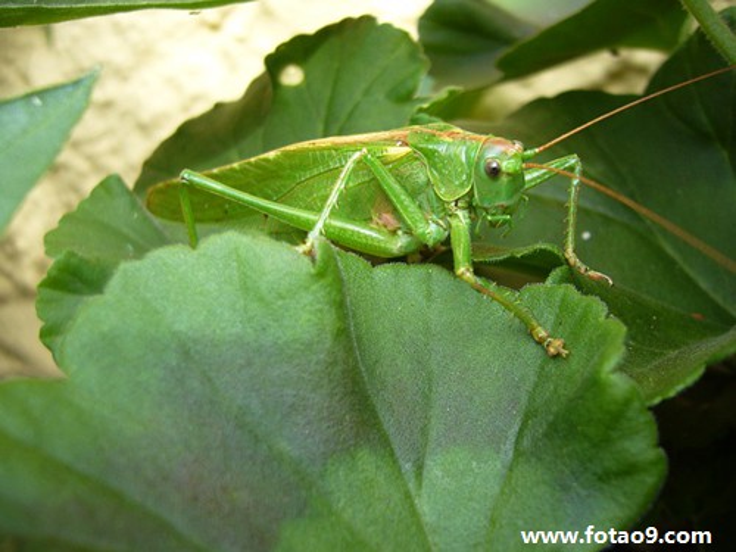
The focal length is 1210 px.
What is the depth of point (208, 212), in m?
0.145
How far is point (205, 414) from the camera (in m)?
0.099
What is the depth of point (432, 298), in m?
0.113
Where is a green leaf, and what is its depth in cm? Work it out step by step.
Pixel: (303, 97)
Endpoints: (136, 183), (418, 50)
Size in pixels = sqrt((418 - 136)**2 + (183 - 50)**2) = 312 px
Physical size ~ 3.9 cm
Depth = focal length * physical size / size in pixels = 1210 * 3.9 / 312 = 15.1 cm
